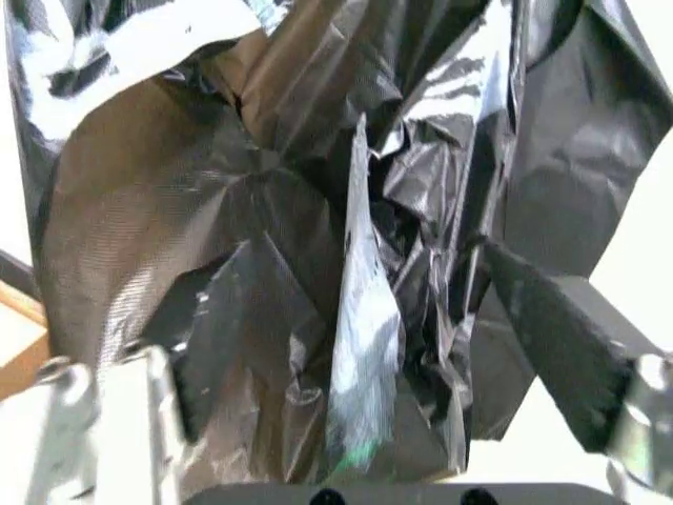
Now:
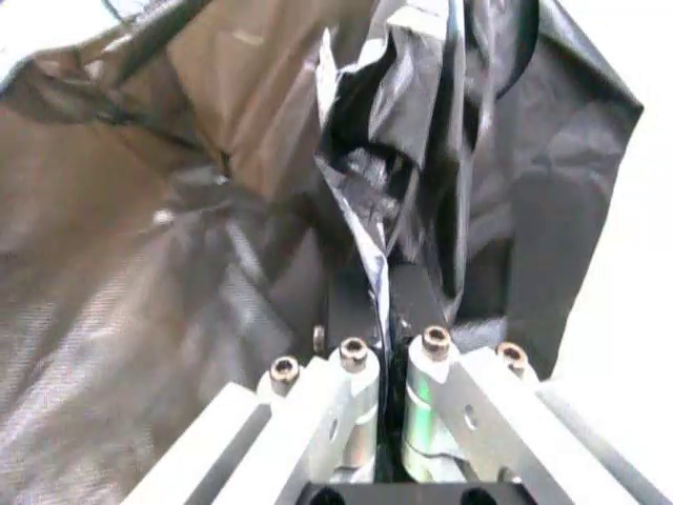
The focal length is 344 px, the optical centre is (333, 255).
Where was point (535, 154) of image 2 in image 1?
[555, 146]
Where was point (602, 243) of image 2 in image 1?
[605, 262]
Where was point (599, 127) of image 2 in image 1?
[627, 131]
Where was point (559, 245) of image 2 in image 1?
[564, 254]
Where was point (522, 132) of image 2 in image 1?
[546, 116]
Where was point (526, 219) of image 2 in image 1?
[533, 217]
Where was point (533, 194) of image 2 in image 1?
[546, 190]
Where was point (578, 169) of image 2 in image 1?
[597, 175]
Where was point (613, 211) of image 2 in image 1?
[622, 231]
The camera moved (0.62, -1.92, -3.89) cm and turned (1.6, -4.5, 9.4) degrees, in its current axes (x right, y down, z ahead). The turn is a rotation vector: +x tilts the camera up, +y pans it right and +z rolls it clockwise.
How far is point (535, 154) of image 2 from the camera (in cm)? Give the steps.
In image 1: (555, 146)
Lens distortion: small, but non-square pixels can throw off triangulation
Depth: about 27.7 cm
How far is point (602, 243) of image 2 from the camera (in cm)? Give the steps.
In image 1: (605, 262)
Lens distortion: small
Corrected for the turn = (605, 262) rotated by (-1.6, 4.5, -9.4) degrees = (650, 222)
Shift in x = 650 - 602 = 48 px
Pixels from centre = 650 - 333 = 317 px
Depth = (focal length * move right - pixels from centre * move ahead) / shift = (344 * 0.62 - 317 * (-3.89)) / 48 = (213.28 - (-1233.13)) / 48 = 1446.41 / 48 = 30.1 cm
